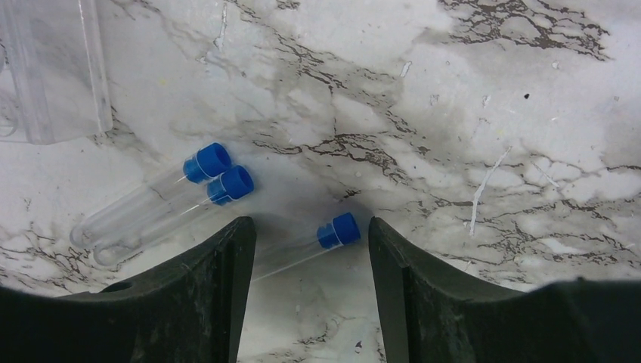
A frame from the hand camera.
**Which one is more in the foreground, the spot at x=97, y=249 or the spot at x=390, y=40? Reply in plain English.**
Should be the spot at x=390, y=40.

**Distance of the blue cap located at x=345, y=229 from the lens in mm? A rough figure will do. Reply in plain English.**
Close to 145 mm.

**Taking depth into account, what's the distance between the spot at x=132, y=136 and the blue cap located at x=345, y=229 in mm? A rough figure will do. Reply in plain English.**
roughly 101 mm

**i need the depth for the spot at x=221, y=126
In mm, please. A rough figure will do. Reply in plain English.**
The camera is 140 mm from the spot at x=221, y=126.

